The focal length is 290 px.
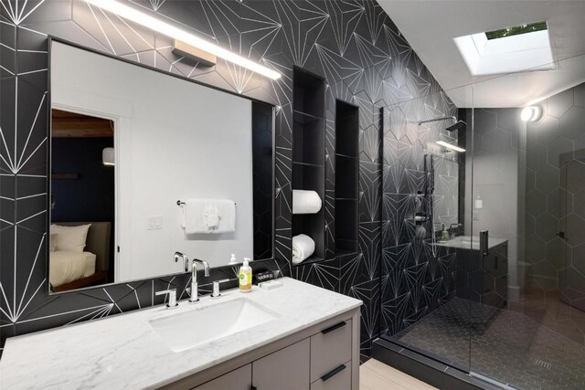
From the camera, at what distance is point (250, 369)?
0.97 meters

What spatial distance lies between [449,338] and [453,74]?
285cm

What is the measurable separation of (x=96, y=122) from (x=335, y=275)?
69.1 inches

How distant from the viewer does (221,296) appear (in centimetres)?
143

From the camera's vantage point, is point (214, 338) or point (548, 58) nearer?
point (214, 338)

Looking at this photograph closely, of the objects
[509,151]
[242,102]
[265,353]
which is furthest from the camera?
[509,151]

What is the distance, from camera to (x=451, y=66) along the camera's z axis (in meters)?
3.23

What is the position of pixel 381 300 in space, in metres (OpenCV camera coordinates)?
(0.81, 0.95, 2.59)

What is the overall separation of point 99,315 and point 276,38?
5.71ft

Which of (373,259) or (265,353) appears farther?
(373,259)

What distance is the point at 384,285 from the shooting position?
8.63ft

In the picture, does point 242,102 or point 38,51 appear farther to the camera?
point 242,102

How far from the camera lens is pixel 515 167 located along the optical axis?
232 cm

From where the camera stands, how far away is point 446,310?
3.06 metres

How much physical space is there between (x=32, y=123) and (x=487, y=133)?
3085mm

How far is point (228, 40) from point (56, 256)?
129cm

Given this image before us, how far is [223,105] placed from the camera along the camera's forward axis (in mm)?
1566

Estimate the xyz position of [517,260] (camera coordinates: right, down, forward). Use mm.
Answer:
(1804, 527, 2293)

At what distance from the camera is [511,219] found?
234 cm

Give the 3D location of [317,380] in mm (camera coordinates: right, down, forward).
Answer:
(105, 777, 1199)

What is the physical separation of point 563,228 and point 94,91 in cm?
296

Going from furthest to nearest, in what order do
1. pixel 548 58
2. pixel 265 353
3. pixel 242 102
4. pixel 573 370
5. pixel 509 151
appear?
1. pixel 548 58
2. pixel 509 151
3. pixel 573 370
4. pixel 242 102
5. pixel 265 353

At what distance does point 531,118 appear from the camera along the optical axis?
220 cm
